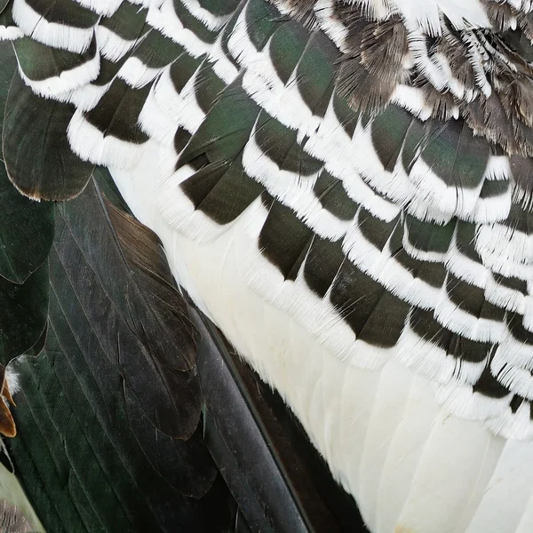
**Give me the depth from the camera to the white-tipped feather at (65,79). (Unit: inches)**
Looks like 12.3 inches.

